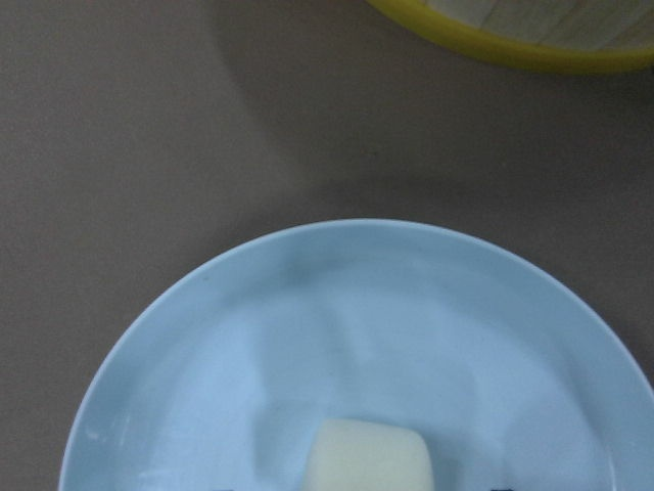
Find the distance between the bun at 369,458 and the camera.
I'd say 12.7 cm.
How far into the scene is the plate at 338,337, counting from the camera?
Estimated at 15.6 cm.
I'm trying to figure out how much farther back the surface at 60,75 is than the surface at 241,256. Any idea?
It's 2.2 cm farther away.
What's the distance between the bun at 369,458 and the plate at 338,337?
Estimated: 4.0 cm.
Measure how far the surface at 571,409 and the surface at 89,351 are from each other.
Approximately 16.0 cm.
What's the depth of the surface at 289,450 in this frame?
Roughly 15.8 cm from the viewpoint.
